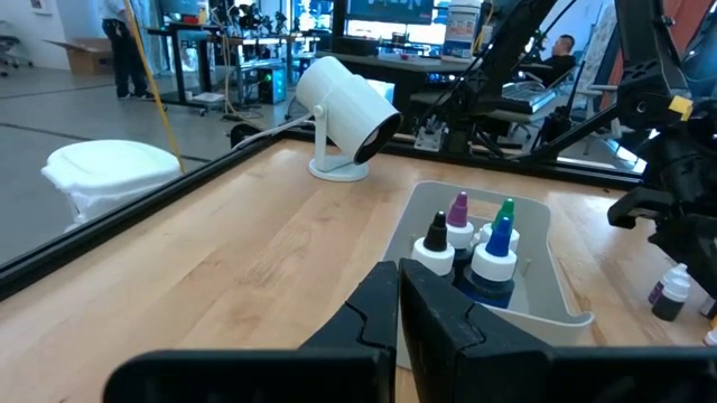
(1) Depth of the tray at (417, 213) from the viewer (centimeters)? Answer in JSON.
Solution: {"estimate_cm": 38.9}
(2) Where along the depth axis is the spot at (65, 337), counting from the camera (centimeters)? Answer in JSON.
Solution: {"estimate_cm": 26.9}
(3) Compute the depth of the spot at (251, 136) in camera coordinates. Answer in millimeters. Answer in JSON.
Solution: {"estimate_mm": 708}
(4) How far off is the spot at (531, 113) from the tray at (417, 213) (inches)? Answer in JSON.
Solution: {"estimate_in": 26.8}
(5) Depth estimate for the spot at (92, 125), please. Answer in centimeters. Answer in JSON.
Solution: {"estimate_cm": 309.1}
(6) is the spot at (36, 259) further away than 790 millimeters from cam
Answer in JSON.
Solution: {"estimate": false}
